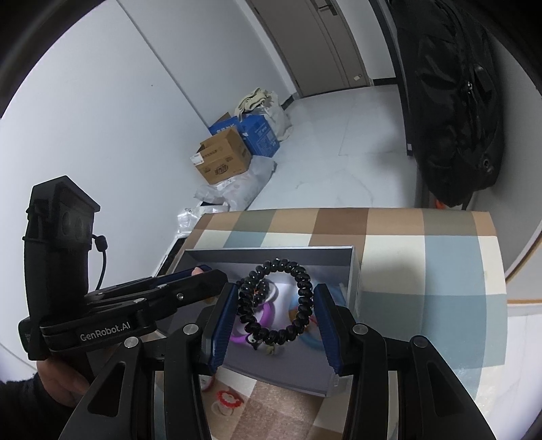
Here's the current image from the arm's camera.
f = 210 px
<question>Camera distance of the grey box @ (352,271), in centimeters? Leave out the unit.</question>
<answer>12.5</answer>
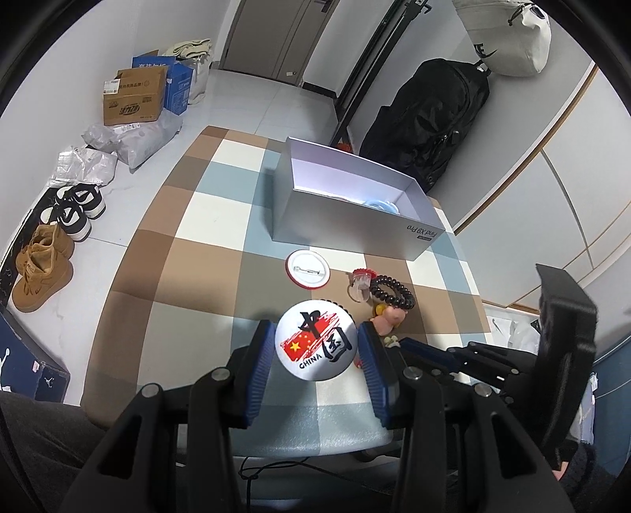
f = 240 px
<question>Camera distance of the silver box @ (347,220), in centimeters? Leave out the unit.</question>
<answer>21.8</answer>
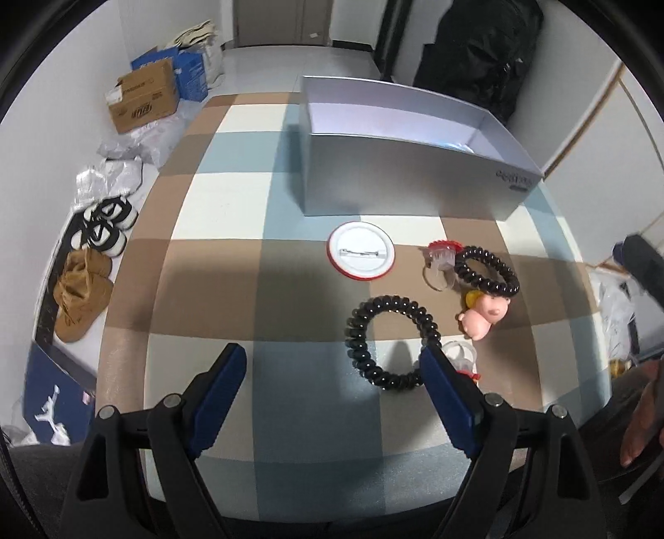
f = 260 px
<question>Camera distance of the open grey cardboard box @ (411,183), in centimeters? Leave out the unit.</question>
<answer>14.5</answer>
